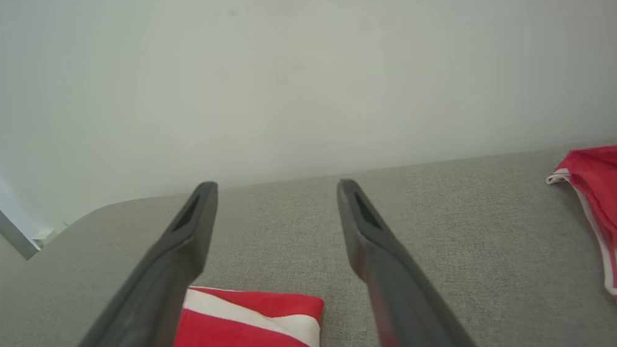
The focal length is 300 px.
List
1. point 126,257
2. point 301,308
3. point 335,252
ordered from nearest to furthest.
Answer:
point 301,308 → point 335,252 → point 126,257

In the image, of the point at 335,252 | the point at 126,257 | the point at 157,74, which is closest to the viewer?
the point at 335,252

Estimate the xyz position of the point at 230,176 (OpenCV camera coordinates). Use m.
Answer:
(-0.153, 0.007, 0.600)

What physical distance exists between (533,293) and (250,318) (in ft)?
0.590

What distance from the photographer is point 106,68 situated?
1.723 feet

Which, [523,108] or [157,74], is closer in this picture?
[523,108]

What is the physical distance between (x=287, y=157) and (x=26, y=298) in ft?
1.308

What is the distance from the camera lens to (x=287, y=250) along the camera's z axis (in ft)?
0.911

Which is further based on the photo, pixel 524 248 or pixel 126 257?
pixel 126 257

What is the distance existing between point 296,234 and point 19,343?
0.278 metres

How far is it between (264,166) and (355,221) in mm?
489

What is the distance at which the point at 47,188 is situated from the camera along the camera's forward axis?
2.483 feet

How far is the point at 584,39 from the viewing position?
0.370m

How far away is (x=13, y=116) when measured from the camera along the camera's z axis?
0.646 metres

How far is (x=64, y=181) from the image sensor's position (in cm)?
72.4

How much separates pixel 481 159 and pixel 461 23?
7.11 inches

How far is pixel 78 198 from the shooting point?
2.446 feet

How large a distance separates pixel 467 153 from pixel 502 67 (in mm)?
131

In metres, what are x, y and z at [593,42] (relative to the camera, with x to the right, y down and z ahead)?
(0.348, -0.159, 0.370)

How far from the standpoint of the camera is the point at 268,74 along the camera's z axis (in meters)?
0.471

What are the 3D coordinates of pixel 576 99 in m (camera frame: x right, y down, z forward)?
(0.353, -0.098, 0.408)

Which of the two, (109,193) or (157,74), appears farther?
(109,193)

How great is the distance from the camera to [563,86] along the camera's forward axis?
403mm
